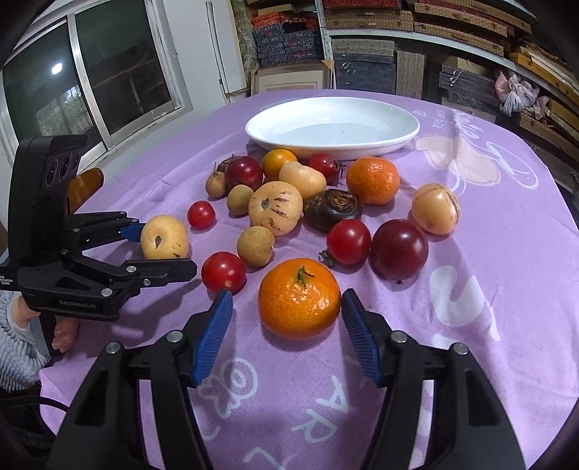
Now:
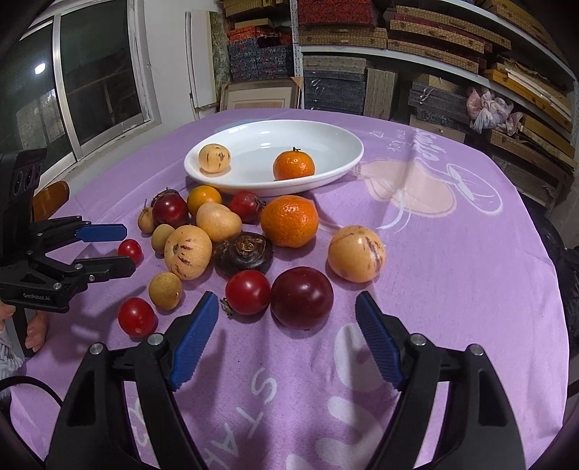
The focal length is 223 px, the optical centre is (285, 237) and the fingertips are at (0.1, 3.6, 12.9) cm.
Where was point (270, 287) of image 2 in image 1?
[371, 235]
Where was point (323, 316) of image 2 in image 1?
[421, 262]
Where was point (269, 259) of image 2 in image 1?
[360, 214]
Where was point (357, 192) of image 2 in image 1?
[418, 160]
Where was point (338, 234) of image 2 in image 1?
[421, 190]
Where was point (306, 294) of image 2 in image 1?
[410, 240]
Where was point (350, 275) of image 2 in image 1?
[434, 227]
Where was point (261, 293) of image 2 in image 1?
[363, 242]
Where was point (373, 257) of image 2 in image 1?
[454, 209]
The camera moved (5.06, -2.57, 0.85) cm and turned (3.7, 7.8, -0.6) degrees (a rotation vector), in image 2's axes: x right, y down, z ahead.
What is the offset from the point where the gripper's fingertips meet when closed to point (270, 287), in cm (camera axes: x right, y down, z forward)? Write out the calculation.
Match in image 1: (371, 235)
Lens distortion: too large to triangulate
Estimated depth ≈ 15.0 cm
Right of the camera = (x − centre x) × depth ÷ focal length = (270 − 285) × 15.0 ÷ 223 = -1.0 cm
Down from the camera = (y − centre y) × depth ÷ focal length = (287 − 237) × 15.0 ÷ 223 = 3.4 cm
Offset = (right, down, depth) − fingertips = (-1.0, 3.4, 15.0) − (0.1, 3.6, 12.9) = (-1.1, -0.2, 2.1) cm
Between the fingers? no
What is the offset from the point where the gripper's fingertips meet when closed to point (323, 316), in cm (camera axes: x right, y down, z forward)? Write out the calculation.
Match in image 1: (421, 262)
Lens distortion: too large to triangulate
Estimated depth ≈ 13.0 cm
Right of the camera ≈ 2.3 cm
Down from the camera ≈ 4.9 cm
Offset = (right, down, depth) − fingertips = (2.3, 4.9, 13.0) − (0.1, 3.6, 12.9) = (2.2, 1.3, 0.1) cm
Between the fingers? maybe
